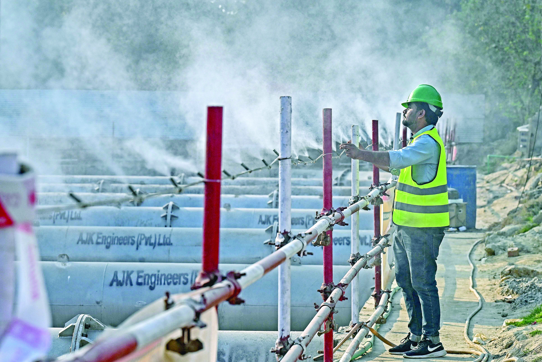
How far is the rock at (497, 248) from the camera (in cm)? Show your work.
Edge pixels: (484, 249), (511, 244)
True span ≈ 45.0 cm
Span in pixels = √((511 − 484)² + (249 − 244)²) = 27 px
Focal length ≈ 1090 px
Depth = focal length × true span ÷ span in pixels = 1090 × 45.0 ÷ 27 = 1816.7 cm
